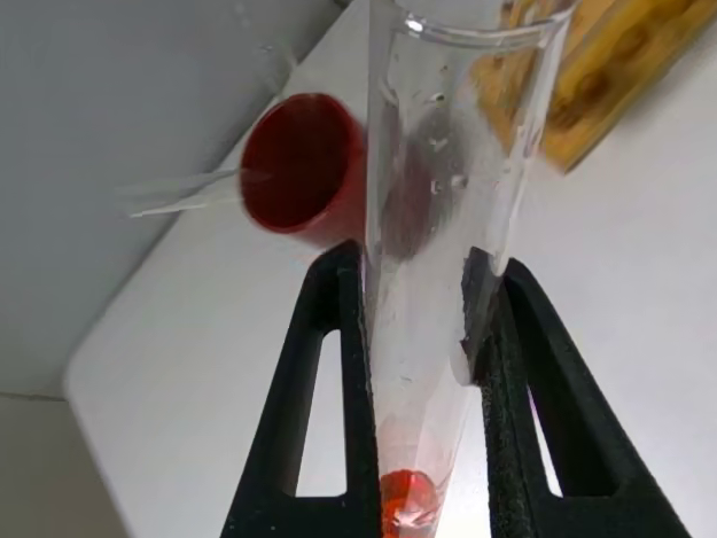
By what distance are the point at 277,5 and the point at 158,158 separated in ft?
0.45

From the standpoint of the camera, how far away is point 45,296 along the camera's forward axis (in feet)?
1.87

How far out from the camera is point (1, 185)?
48.6 centimetres

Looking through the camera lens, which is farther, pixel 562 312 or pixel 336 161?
pixel 336 161

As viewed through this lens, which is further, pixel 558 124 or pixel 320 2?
pixel 320 2

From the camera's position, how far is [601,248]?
0.40 metres

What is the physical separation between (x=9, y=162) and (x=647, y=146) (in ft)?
1.28

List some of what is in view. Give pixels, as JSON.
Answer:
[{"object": "orange-red liquid", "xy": [410, 529]}]

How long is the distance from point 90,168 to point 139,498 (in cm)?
24.4

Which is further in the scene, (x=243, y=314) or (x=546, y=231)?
(x=243, y=314)

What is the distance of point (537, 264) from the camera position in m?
0.42

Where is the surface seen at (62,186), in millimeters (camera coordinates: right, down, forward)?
(-205, -57, 515)

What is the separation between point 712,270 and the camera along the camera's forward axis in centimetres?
36.6

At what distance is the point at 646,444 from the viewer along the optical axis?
36.4 cm

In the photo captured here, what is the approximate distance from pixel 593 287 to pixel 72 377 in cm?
43.5

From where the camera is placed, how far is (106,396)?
0.59 m

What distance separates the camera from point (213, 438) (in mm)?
517

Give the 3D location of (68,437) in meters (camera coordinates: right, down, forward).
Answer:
(-0.279, 0.162, 0.705)
